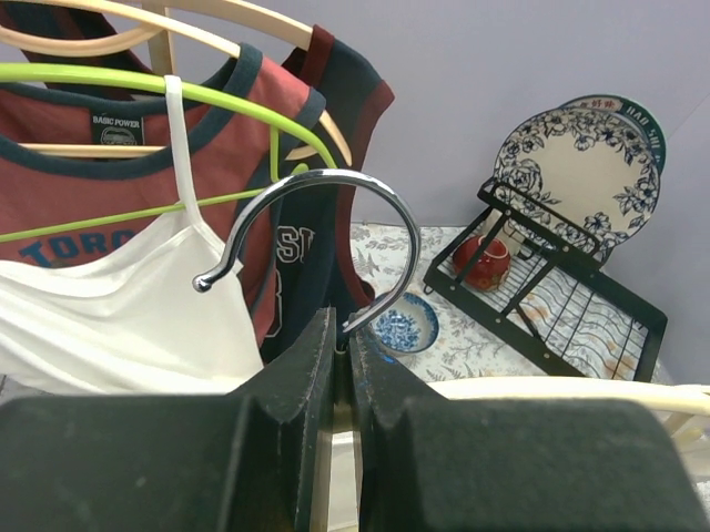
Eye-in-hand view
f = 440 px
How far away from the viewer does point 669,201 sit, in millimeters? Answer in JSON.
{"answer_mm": 857}
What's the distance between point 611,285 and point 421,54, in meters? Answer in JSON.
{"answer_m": 0.602}
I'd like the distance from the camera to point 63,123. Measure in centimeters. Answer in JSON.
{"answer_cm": 32.5}
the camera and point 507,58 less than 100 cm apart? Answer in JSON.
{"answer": true}
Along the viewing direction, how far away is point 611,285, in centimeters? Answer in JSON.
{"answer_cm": 88.4}
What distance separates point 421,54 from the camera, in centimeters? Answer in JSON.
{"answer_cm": 67.3}
